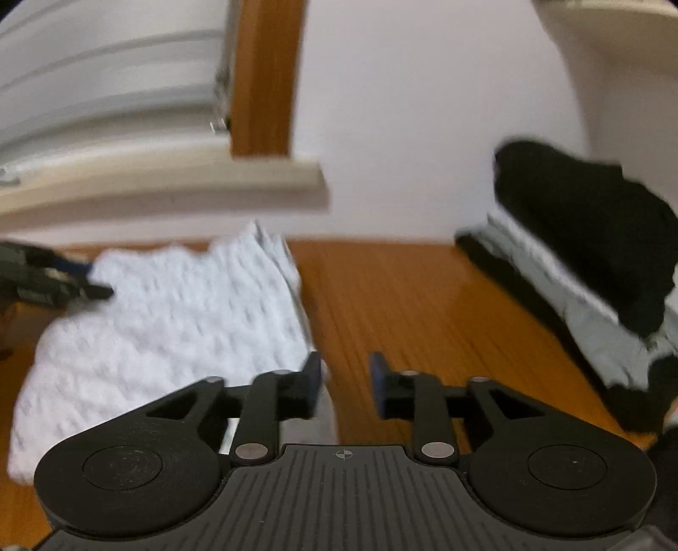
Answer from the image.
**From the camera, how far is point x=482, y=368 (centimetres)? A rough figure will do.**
25

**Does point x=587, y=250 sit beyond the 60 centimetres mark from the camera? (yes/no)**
No.

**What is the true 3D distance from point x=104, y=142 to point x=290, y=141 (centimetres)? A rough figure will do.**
33

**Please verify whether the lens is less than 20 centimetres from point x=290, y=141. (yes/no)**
No.

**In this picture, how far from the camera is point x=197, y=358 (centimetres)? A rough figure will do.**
22

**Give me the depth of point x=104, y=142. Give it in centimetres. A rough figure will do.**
36

